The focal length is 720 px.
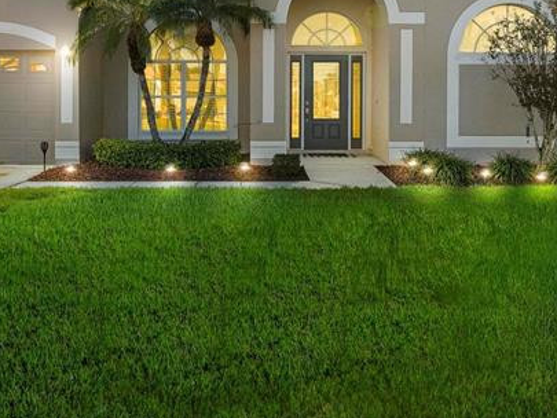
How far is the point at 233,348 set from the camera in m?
4.30

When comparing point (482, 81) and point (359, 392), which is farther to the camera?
point (482, 81)

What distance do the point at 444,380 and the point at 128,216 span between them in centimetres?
537

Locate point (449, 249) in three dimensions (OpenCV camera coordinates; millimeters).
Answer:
(1597, 363, 6938)

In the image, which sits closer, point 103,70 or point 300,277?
point 300,277

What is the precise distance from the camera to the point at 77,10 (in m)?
14.7

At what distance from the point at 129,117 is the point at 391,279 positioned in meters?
12.1

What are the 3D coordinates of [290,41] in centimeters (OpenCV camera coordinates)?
(28, -399, 1694)

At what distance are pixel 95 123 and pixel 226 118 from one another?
3.02m

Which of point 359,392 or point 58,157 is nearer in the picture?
point 359,392

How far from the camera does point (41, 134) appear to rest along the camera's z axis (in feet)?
49.6

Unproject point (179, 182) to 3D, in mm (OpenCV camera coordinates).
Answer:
(-1702, -481, 12318)

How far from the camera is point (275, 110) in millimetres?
14635

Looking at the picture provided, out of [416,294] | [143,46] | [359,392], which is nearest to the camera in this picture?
[359,392]

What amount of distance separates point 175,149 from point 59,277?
27.7ft

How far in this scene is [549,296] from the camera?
18.0 ft

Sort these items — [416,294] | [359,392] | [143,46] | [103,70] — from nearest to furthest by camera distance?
[359,392], [416,294], [143,46], [103,70]

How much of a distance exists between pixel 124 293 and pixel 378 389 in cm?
231

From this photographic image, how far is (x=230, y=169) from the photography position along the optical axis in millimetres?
13719

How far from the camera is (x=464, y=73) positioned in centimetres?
1516

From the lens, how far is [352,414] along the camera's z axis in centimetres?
348

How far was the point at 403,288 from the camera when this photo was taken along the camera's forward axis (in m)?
5.63

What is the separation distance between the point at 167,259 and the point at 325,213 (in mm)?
2857
